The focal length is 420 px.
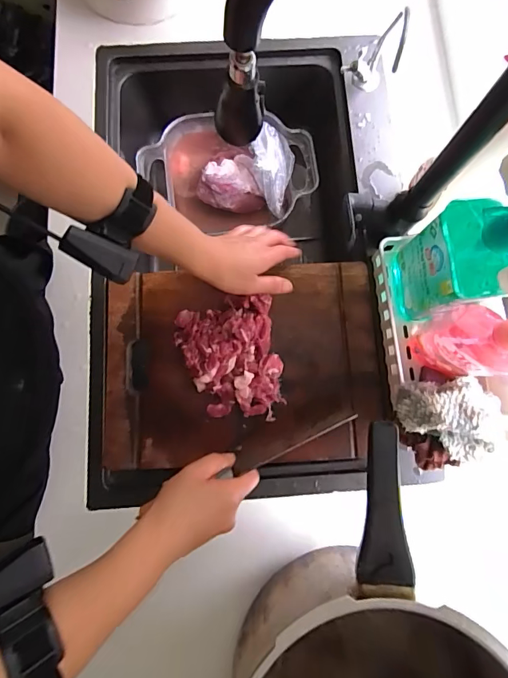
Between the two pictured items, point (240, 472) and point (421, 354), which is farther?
point (421, 354)

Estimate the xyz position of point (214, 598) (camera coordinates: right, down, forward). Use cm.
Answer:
(-4.6, 30.0, 53.3)

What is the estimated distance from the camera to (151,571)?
40.3 centimetres

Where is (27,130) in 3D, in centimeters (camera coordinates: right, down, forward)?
(-18.2, -16.8, 31.8)

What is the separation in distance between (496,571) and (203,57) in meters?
0.815

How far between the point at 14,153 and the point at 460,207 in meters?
0.410

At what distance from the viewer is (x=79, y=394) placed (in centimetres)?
57.8

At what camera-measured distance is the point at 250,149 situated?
73.2cm

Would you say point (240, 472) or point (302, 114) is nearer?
point (240, 472)

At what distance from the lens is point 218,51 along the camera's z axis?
629mm

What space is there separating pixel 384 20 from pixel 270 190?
30.8cm

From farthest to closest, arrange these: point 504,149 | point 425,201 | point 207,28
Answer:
1. point 207,28
2. point 425,201
3. point 504,149

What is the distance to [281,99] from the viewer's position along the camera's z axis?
2.304 feet

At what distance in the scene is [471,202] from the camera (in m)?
0.391

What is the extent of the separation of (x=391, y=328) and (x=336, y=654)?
0.379 m

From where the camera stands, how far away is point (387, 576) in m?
0.393

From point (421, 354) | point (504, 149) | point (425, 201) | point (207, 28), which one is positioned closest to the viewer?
point (504, 149)

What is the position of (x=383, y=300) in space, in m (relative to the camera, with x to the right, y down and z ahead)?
(0.177, -0.055, 0.563)

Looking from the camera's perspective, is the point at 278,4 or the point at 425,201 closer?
the point at 425,201

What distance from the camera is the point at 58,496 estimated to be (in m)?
0.547

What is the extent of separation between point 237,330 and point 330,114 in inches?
18.58

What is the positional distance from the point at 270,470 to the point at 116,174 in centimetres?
41.7

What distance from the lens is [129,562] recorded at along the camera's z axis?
397 mm
